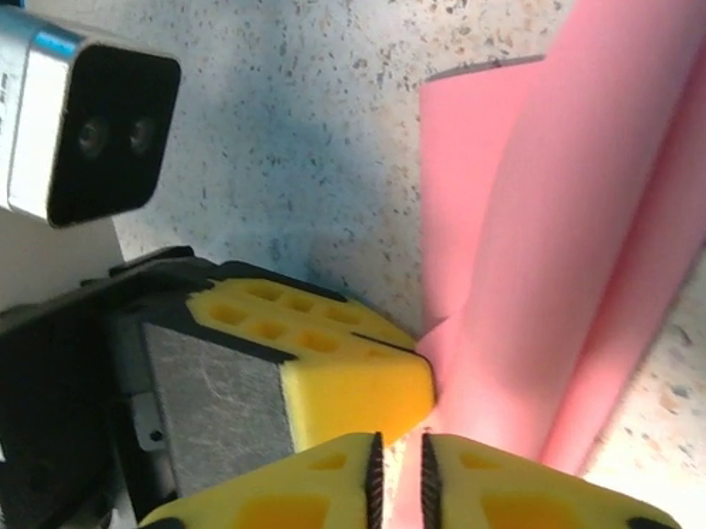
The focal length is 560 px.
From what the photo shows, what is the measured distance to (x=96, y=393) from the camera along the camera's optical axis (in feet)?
0.46

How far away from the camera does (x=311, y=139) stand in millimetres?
184

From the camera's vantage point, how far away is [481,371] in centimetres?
12.7

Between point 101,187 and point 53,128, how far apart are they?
21mm

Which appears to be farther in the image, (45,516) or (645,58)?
(45,516)

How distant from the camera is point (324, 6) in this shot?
172mm

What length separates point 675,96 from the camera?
0.09 m

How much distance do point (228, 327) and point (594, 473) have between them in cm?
8.7

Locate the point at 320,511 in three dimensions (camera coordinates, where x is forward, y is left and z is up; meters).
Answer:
(0.069, 0.004, -0.031)

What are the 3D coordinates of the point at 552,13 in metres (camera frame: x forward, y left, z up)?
(0.111, -0.042, 0.053)

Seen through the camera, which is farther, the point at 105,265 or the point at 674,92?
the point at 105,265

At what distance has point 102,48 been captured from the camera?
0.12 metres

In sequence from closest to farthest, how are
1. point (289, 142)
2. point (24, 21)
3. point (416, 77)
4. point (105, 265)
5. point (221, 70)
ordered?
point (24, 21) → point (416, 77) → point (105, 265) → point (289, 142) → point (221, 70)

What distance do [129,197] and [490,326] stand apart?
98mm

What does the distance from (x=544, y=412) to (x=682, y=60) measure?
0.07 metres

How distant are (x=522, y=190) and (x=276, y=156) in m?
0.11

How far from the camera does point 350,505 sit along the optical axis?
0.07m

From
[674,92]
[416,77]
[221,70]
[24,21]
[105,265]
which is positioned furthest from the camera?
[221,70]

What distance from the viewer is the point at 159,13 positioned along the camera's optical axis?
0.912 ft

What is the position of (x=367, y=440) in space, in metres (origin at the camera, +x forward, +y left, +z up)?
(0.085, -0.002, -0.027)

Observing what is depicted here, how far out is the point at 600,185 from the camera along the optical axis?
101mm

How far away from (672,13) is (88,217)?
0.13 metres
